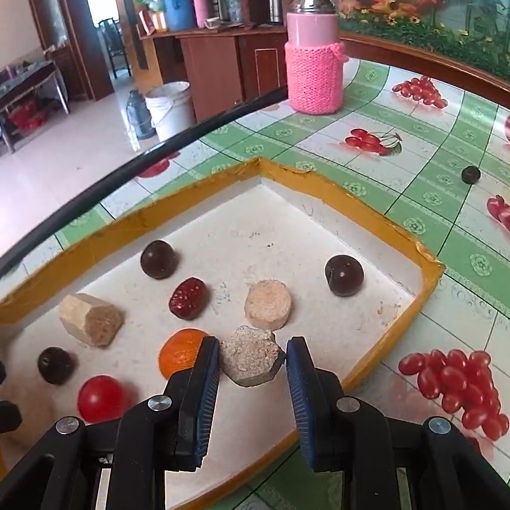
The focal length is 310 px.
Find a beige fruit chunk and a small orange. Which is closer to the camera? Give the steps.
Beige fruit chunk: at (252, 357), depth ≈ 11.2 cm
Small orange: at (177, 353), depth ≈ 15.8 cm
Depths: 11.2 < 15.8
Closer: beige fruit chunk
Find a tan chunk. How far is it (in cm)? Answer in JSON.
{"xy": [89, 319], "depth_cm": 17.7}
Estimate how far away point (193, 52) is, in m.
1.29
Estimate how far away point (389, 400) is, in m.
0.16
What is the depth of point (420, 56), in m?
0.76
